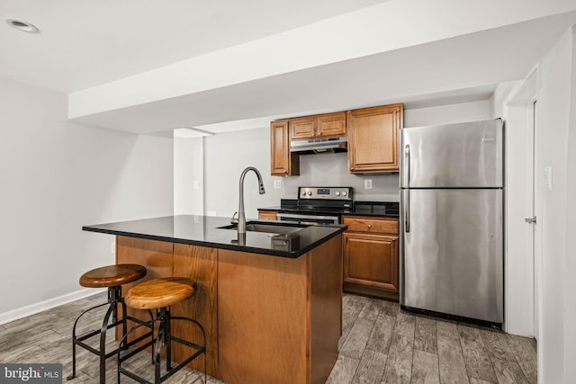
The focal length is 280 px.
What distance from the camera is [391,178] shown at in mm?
3604

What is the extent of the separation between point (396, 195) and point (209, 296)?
2.69 m

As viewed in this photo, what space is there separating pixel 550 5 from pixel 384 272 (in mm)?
2495

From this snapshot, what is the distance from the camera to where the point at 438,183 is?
8.43ft

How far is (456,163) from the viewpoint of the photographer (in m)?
2.50

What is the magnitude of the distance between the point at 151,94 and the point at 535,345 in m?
3.64

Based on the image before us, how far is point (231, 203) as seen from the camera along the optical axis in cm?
508

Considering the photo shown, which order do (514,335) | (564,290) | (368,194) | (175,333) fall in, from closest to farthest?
(564,290), (175,333), (514,335), (368,194)

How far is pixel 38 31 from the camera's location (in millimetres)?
1816

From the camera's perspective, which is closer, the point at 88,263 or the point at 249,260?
the point at 249,260

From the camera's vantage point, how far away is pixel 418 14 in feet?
4.69

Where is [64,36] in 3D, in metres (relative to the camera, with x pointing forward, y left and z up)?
(1.87, 1.49, 1.04)

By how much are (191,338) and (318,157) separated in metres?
2.88

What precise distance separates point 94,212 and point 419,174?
356cm

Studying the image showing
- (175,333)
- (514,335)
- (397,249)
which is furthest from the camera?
(397,249)

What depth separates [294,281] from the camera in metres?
1.52

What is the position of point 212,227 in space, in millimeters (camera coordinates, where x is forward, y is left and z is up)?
(2078, 555, -259)

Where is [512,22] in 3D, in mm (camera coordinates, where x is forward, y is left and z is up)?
(1252, -999, 757)

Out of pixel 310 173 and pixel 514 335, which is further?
pixel 310 173

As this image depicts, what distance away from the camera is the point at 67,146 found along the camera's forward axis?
9.87 feet

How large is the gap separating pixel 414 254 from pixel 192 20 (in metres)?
2.61

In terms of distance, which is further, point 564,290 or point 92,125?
point 92,125

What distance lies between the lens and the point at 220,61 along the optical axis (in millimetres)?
2041
